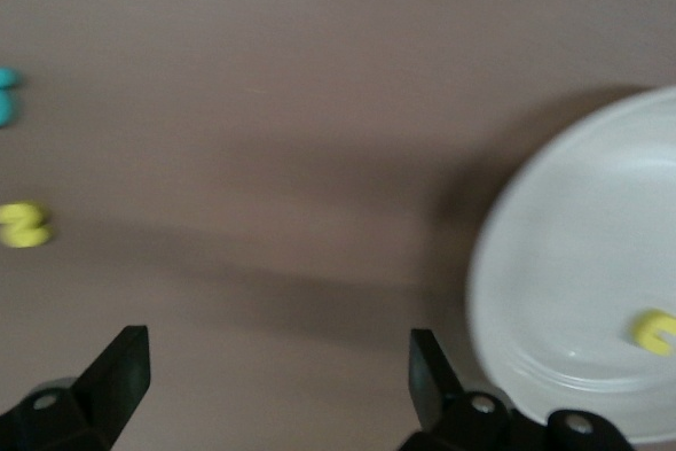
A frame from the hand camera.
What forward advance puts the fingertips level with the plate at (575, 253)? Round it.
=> 7 cm
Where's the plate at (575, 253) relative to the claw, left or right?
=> Right
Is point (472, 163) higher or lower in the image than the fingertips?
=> Higher
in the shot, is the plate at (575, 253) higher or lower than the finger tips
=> Higher
